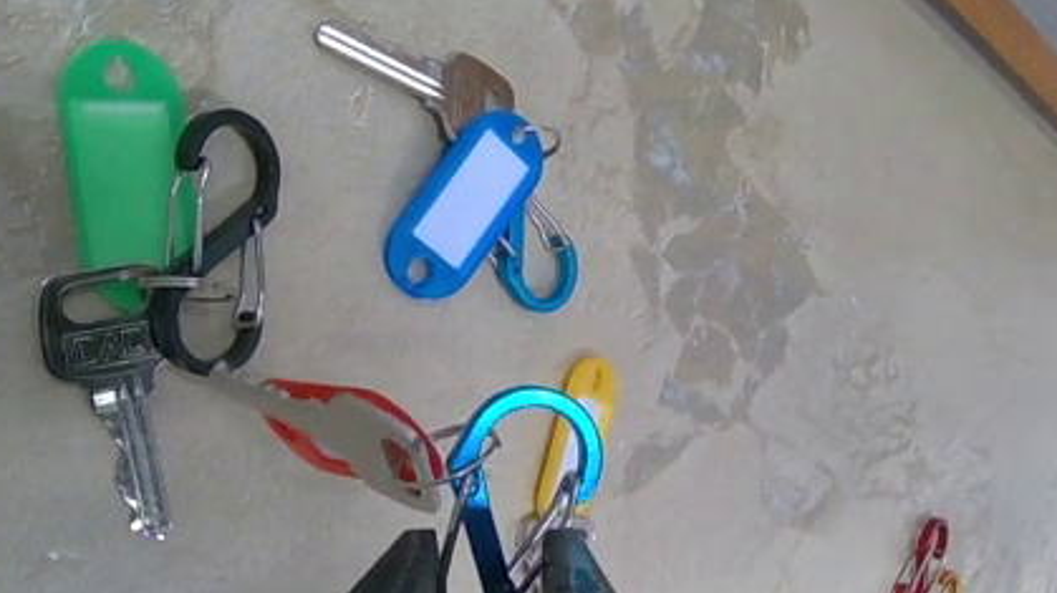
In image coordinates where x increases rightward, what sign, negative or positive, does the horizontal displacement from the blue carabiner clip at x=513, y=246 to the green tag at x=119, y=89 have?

Negative.

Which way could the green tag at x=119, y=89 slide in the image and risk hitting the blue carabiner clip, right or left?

Right.

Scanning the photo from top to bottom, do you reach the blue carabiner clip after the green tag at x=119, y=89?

Yes.

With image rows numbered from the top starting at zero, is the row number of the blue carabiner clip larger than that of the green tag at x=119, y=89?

Yes.

